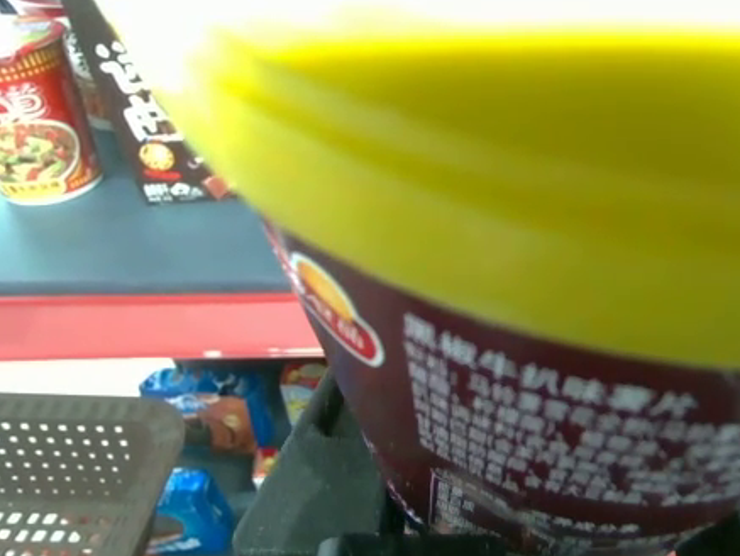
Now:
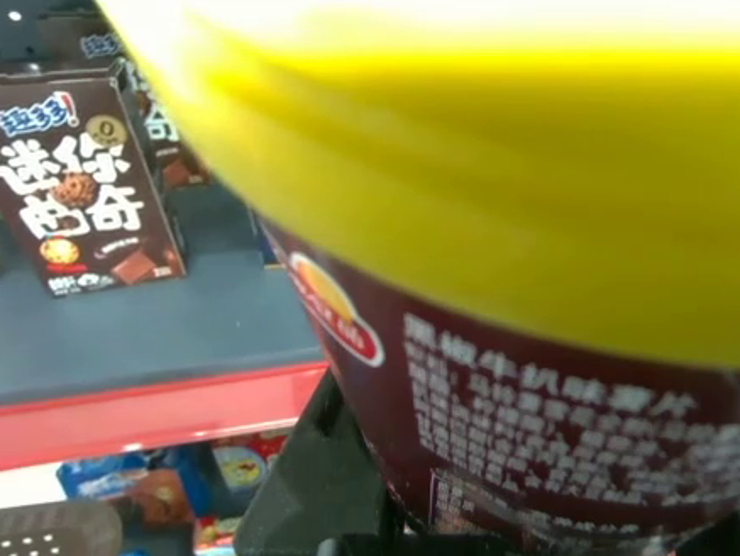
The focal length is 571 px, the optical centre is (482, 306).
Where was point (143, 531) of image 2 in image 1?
[209, 452]
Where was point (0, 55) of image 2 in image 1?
out of view
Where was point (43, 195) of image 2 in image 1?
[146, 96]
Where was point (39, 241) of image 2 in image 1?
[140, 144]
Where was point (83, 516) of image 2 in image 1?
[151, 413]
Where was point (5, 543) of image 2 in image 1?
[81, 428]
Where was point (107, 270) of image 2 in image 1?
[198, 181]
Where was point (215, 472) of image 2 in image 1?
[281, 407]
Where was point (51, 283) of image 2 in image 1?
[146, 189]
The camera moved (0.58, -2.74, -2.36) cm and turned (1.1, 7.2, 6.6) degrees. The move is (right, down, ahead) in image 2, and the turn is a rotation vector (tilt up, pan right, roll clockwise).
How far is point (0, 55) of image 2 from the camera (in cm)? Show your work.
Match in image 1: out of view, so can't triangulate
Depth ≈ 44.3 cm
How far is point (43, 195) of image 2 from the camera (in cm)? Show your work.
Match in image 1: (146, 96)
Lens distortion: small
Corrected for the turn = (146, 96) rotated by (-1.1, -7.2, -6.6) degrees = (20, 137)
Shift in y = 137 − 195 = -58 px
Pixels from centre = 137 − 306 = -169 px
Depth = (focal length × move down − pixels from centre × move ahead) / shift = (571 × (-2.74) − (-169) × (-2.36)) / (-58) = (-1564.54 − 398.84) / (-58) = -1963.38 / (-58) = 33.9 cm
